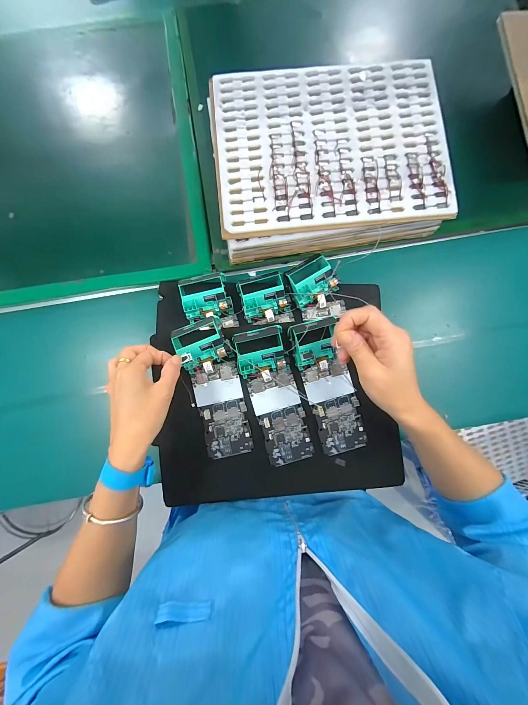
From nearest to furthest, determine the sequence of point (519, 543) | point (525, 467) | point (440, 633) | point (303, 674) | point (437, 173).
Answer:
point (303, 674) → point (440, 633) → point (519, 543) → point (437, 173) → point (525, 467)

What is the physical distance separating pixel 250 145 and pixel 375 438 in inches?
17.71

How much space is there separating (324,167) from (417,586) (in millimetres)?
488

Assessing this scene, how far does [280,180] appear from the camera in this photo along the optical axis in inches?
14.59

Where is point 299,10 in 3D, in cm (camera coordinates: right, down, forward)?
(6.6, -63.4, 50.5)

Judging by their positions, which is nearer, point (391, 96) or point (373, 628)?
point (373, 628)

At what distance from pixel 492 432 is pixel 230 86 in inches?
37.32

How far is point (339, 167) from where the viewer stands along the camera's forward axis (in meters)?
0.37

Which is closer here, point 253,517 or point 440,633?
point 440,633

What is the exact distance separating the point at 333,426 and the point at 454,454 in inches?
5.72

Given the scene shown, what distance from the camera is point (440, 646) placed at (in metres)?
0.20

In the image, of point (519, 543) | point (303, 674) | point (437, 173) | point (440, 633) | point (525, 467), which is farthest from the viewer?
point (525, 467)

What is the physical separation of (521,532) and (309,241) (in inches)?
16.49

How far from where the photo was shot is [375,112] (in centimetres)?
38.0

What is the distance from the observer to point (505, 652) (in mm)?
201

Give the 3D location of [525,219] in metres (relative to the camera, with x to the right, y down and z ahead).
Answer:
(0.409, -0.208, 0.426)

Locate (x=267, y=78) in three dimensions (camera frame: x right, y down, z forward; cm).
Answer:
(0.5, -39.1, 38.8)

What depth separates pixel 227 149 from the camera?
1.239 feet

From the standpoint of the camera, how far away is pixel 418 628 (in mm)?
208

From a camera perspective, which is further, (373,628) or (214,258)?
(214,258)

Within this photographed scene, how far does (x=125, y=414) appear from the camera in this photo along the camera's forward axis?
0.960ft

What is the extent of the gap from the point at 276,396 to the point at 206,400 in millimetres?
101

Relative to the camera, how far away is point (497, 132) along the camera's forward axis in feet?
1.58
